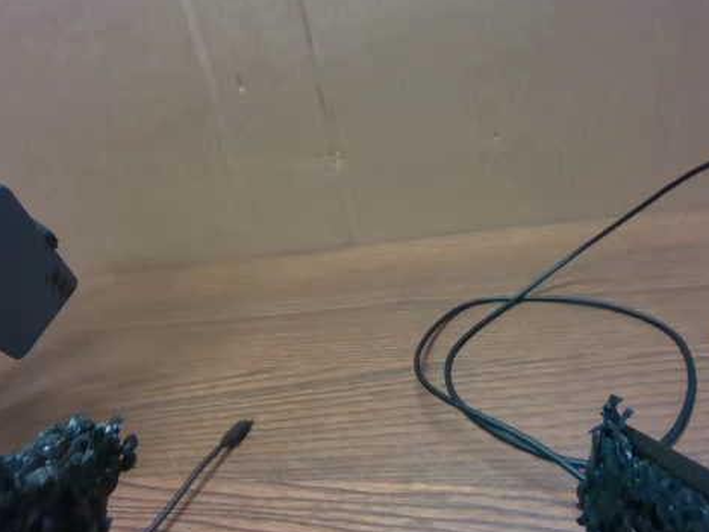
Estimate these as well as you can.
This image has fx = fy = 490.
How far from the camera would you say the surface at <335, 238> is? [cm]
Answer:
Looking through the camera, the surface at <335, 238> is about 66.4 cm away.
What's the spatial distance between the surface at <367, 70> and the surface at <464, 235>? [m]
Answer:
In the real scene, the surface at <367, 70> and the surface at <464, 235> are separated by 0.230 m, point to point.
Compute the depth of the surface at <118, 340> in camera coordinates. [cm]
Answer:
From where the picture was taken, the surface at <118, 340> is about 55.8 cm away.
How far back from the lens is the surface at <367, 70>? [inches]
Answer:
Along the camera's viewing axis, the surface at <367, 70> is 22.1 in out.
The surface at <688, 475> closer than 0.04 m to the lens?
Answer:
No
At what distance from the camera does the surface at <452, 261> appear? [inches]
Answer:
Looking through the camera, the surface at <452, 261> is about 22.0 in away.
